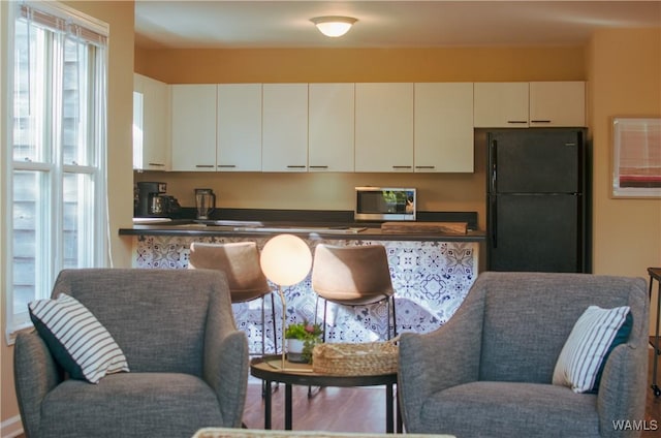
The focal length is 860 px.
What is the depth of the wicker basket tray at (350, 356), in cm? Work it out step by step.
Opposite edges: (311, 360), (398, 358)
Real size ≈ 32.5 cm
Size in the image = √((398 - 311)² + (360 - 358)²) = 87 px
Depth = focal length × real size / size in the image = 860 × 32.5 / 87 = 321.3 cm
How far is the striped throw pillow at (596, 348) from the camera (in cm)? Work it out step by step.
Opposite edges: (625, 306), (574, 392)
Real size ≈ 35.8 cm
Size in the image = √((625 - 574)² + (392 - 306)²) = 100 px
Depth = focal length × real size / size in the image = 860 × 35.8 / 100 = 307.9 cm
